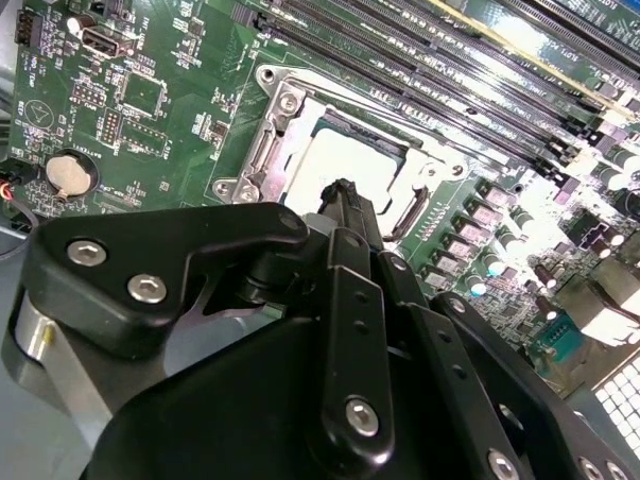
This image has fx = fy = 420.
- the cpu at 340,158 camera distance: 18.4 cm
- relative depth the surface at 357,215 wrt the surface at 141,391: 8.2 cm
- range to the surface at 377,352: 8.1 cm
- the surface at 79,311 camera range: 6.8 cm
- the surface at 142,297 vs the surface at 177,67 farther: the surface at 177,67
